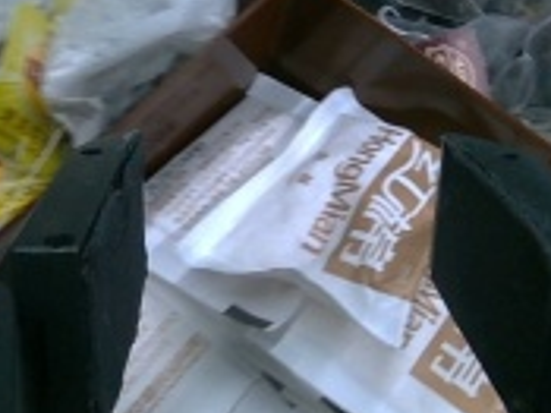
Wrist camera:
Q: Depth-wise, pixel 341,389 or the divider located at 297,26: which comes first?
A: Pixel 341,389
